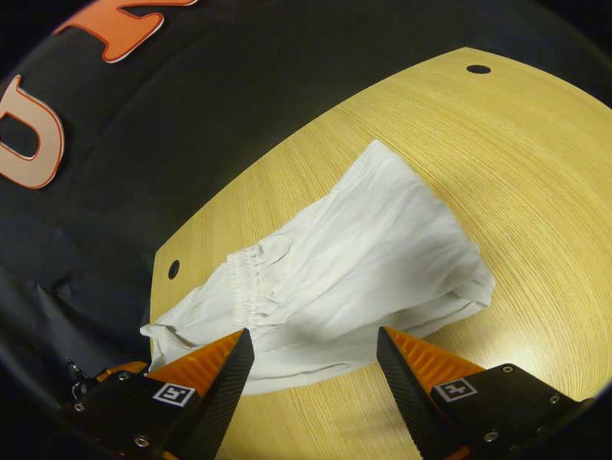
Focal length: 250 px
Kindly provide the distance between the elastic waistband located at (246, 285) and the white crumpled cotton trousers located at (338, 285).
131 millimetres
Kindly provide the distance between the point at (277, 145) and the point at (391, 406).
592 millimetres
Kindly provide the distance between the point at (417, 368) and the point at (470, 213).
215 millimetres
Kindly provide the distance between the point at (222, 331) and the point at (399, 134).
445 millimetres
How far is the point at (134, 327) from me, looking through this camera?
620 millimetres
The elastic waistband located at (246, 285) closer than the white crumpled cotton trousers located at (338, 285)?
no
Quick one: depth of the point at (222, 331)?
318 millimetres
